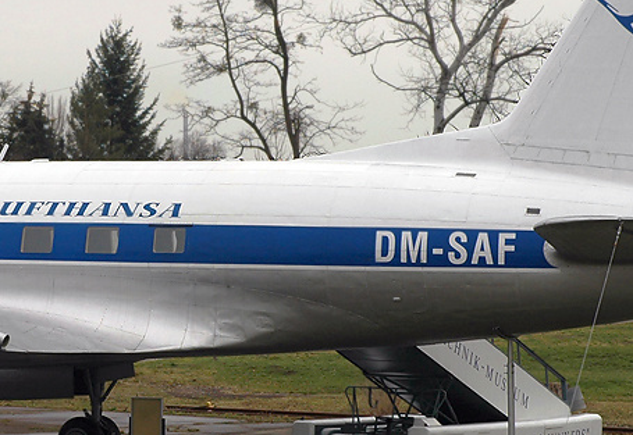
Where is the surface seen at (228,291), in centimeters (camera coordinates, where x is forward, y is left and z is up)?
(1797, 121, -102)

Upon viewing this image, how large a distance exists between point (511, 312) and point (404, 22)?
40821 mm

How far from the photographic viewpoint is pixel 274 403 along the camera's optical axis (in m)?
34.3

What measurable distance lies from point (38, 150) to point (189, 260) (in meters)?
51.5

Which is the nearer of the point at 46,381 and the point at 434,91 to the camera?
the point at 46,381

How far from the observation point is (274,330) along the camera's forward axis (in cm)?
1801

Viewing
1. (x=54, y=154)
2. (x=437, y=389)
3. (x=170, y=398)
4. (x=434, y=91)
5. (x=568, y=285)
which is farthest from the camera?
(x=54, y=154)

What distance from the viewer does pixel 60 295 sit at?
60.6ft

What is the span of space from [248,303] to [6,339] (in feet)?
11.0

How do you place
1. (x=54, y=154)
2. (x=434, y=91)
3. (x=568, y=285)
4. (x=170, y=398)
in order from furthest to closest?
(x=54, y=154) → (x=434, y=91) → (x=170, y=398) → (x=568, y=285)

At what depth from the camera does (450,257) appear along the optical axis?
17.0m

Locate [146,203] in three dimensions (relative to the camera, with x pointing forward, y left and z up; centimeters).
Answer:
(1847, 242, 20)

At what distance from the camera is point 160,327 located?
18068 mm

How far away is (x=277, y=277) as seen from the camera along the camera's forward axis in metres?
17.7

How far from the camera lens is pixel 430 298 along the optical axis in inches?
679

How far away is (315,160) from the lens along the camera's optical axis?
19028 mm

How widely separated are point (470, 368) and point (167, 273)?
574 cm

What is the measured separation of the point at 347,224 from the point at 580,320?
3.23 metres

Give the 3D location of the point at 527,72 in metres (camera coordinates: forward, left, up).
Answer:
(56.55, -8.83, 6.08)

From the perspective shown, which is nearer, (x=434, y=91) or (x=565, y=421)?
(x=565, y=421)

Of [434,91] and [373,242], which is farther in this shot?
[434,91]

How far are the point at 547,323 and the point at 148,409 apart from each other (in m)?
8.86

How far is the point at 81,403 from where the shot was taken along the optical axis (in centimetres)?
3462
